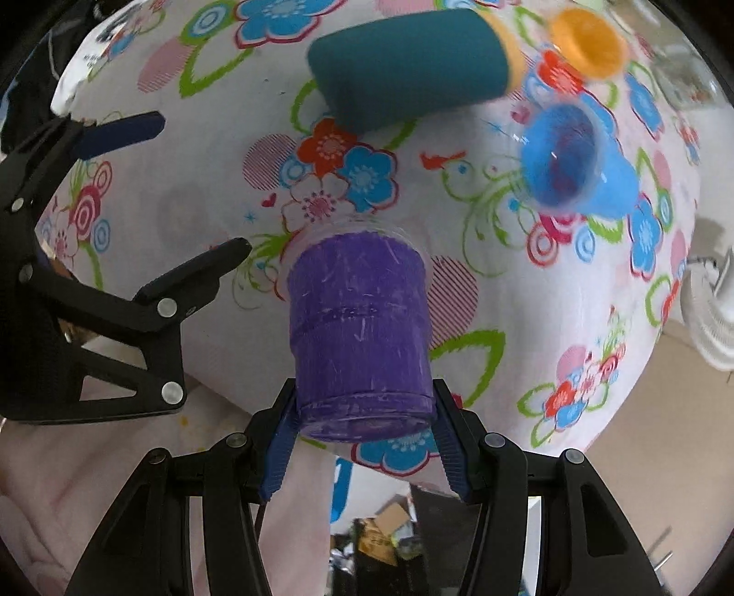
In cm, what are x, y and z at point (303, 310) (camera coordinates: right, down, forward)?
(-2.3, -0.1, 10.4)

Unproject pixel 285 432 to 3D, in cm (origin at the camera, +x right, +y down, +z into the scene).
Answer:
(-2.7, 4.0, 8.7)

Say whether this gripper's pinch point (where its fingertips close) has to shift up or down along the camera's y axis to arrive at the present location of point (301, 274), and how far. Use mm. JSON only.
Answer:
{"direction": "up", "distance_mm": 52}

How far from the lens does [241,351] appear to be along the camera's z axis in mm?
181

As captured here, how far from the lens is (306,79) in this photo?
13.3 cm

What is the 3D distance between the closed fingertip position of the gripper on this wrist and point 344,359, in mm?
45

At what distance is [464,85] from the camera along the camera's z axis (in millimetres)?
104

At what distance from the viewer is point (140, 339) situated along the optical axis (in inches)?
2.86

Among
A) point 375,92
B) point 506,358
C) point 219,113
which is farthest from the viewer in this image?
point 506,358

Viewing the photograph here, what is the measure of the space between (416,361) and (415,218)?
3.91 inches

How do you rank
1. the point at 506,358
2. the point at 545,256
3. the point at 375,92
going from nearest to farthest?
the point at 375,92 < the point at 545,256 < the point at 506,358

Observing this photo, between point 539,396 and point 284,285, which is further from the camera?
point 539,396

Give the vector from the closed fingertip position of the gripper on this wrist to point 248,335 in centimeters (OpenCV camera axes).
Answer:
(-7.9, -2.2, 4.8)

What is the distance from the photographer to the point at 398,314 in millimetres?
97

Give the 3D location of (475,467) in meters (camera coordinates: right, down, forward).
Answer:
(0.031, 0.044, 0.067)

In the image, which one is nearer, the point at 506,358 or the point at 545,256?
the point at 545,256

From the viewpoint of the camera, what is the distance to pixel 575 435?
0.221 m

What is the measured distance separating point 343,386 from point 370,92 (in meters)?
0.128

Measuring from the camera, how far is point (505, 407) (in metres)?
0.202

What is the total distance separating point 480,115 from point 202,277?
18.8cm

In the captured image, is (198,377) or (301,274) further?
(198,377)

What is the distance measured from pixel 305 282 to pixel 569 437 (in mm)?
302

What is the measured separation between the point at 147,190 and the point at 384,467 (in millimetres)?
288

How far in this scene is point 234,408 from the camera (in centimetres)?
19.9

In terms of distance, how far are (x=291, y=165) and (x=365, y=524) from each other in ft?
5.032

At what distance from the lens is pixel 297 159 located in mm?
149

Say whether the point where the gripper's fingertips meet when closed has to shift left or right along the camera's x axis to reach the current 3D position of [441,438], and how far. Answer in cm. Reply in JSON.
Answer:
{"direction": "right", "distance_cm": 2.7}
